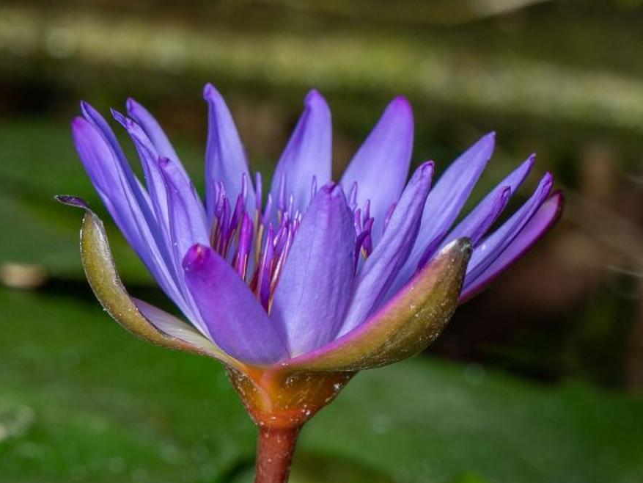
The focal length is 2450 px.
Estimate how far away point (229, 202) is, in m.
0.565
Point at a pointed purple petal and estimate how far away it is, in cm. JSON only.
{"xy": [125, 198], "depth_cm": 53.5}
